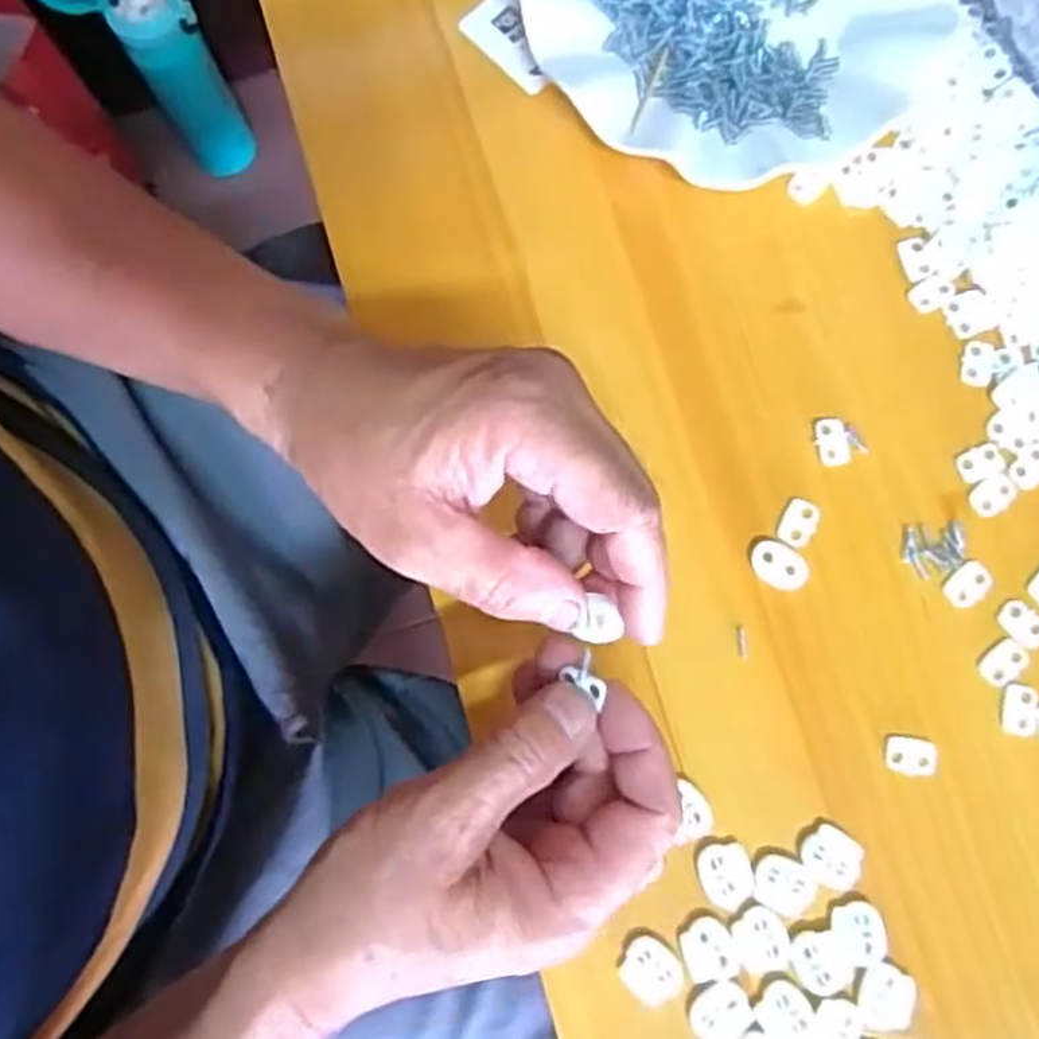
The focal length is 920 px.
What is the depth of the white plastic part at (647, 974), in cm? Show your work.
Edges: (626, 941), (680, 994)
Real size ≈ 2.8 cm
Size in the image = √((680 - 626)² + (994 - 941)²) = 76 px
Depth = focal length · real size / size in the image = 920 · 2.8 / 76 = 33.9 cm
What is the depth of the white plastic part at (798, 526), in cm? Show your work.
Edges: (810, 501), (788, 545)
Real size ≈ 2.0 cm
Size in the image = √((810 - 788)² + (545 - 501)²) = 49 px
Depth = focal length · real size / size in the image = 920 · 2.0 / 49 = 37.6 cm
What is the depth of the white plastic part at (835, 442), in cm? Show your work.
Edges: (832, 417), (832, 467)
Real size ≈ 2.1 cm
Size in the image = 467 - 417 = 50 px
Depth = focal length · real size / size in the image = 920 · 2.1 / 50 = 38.6 cm
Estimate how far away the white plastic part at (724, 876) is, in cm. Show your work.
Edges: (729, 840), (729, 912)
Real size ≈ 2.7 cm
Size in the image = 912 - 840 = 72 px
Depth = focal length · real size / size in the image = 920 · 2.7 / 72 = 34.5 cm
